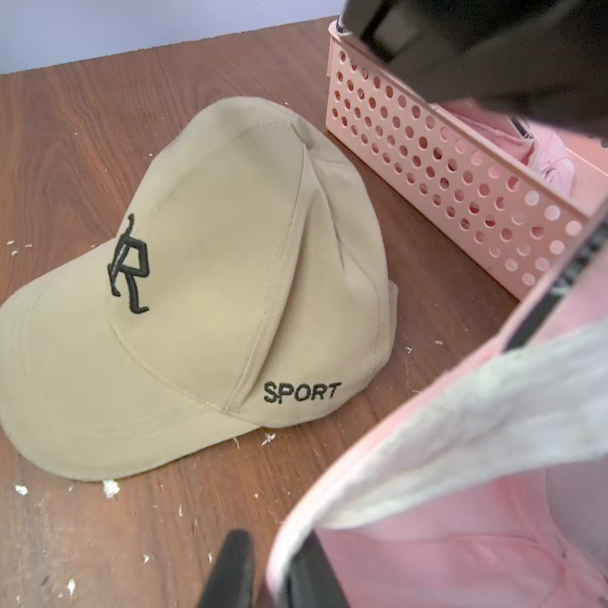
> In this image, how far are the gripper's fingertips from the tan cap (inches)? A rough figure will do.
6 in
